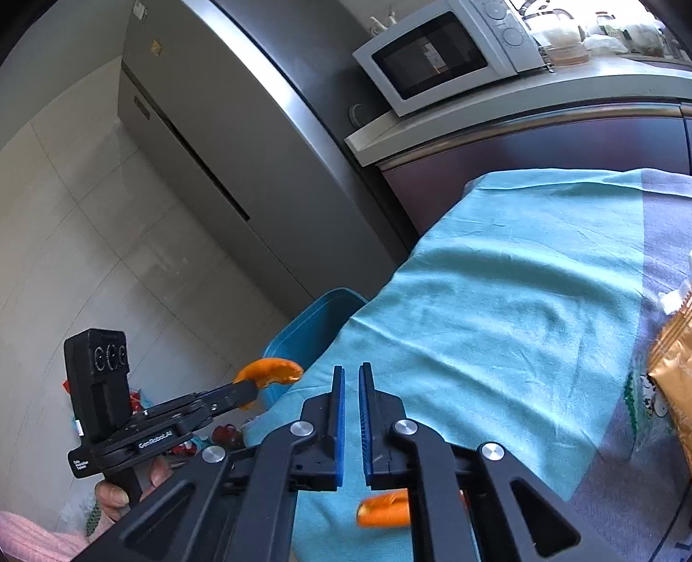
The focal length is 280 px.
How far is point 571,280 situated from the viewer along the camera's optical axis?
147 mm

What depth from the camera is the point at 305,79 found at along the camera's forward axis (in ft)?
1.822

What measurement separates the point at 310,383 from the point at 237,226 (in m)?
0.910

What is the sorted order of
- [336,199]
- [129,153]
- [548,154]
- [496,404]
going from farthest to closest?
1. [129,153]
2. [336,199]
3. [548,154]
4. [496,404]

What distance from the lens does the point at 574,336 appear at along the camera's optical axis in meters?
0.123

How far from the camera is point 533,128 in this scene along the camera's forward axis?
35.6 centimetres

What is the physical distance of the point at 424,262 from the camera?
26.4 centimetres

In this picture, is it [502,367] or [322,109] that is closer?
[502,367]

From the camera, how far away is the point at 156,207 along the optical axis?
1.031 metres

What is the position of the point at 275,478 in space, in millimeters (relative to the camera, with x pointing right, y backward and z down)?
(-17, -53, 46)

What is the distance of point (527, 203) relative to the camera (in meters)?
0.237

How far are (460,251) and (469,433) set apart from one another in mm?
162

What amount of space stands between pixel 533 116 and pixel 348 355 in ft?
1.605

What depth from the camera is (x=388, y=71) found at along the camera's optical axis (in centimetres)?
58.9

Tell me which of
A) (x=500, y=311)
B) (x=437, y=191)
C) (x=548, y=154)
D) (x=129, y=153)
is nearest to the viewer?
(x=500, y=311)

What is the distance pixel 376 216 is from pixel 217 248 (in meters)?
0.857

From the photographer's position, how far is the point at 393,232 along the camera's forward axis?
71.1cm

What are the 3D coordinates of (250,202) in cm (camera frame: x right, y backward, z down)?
(-30.1, -84.0, -25.4)

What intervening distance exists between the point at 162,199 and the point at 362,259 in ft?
3.227

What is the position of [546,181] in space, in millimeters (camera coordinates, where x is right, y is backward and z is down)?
(216, -237, -114)

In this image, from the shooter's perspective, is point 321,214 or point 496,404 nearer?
point 496,404

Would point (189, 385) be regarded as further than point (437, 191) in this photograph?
Yes

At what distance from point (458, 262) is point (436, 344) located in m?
0.085
